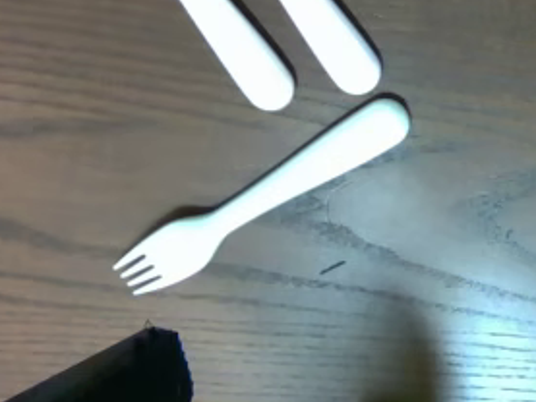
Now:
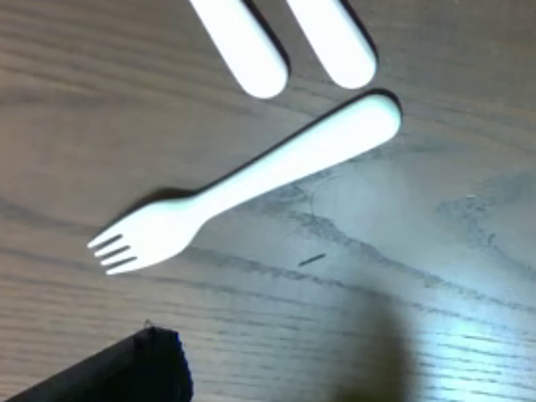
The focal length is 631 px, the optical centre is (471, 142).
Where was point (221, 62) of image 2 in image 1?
[228, 78]
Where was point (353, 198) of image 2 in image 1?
[368, 203]
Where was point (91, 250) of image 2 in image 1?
[117, 272]
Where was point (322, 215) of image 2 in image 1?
[339, 222]
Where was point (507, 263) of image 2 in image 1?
[527, 258]
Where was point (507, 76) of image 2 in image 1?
[513, 70]
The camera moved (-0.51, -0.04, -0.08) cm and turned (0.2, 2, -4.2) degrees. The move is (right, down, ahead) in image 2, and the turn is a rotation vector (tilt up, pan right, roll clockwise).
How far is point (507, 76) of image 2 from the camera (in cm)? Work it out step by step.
Same point in image 1: (513, 70)
Lens distortion: small
With the camera's turn undone = (513, 70) rotated by (-0.2, -2, 4.2) degrees = (496, 75)
Shift in x = 496 - 507 = -11 px
Pixels from centre = 496 - 471 = 25 px
Depth = (focal length × move right - pixels from centre × move ahead) / shift = (631 × (-0.51) - 25 × (-0.08)) / (-11) = (-321.81 - (-2)) / (-11) = -319.81 / (-11) = 29.1 cm
